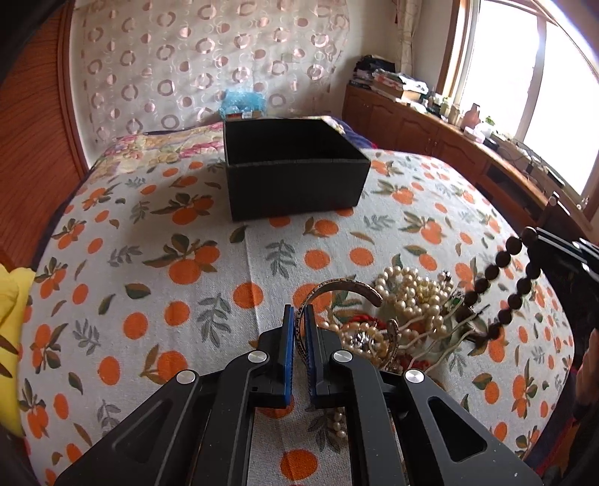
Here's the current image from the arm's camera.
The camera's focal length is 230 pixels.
**Question:** Give the depth of pixel (280, 266) relative to the camera.
**Answer:** ~7 inches

**Question:** Give the depth of pixel (152, 240) relative to the camera.
**Answer:** ~7 inches

**Question:** Give the depth of pixel (240, 104) relative to the camera.
**Answer:** ~61 inches

**Question:** Give the depth of pixel (285, 60) relative to the camera.
**Answer:** ~55 inches

**Question:** Give the depth of pixel (463, 94) relative to the camera.
**Answer:** ~47 inches

**Question:** Give the depth of pixel (434, 212) relative to the camera.
**Answer:** ~10 inches

**Question:** What distance separates pixel (124, 131) from pixel (240, 104)?
**Answer:** ~41 inches

**Question:** Find the distance between pixel (124, 131) and the camera.
**Answer:** ~52 inches

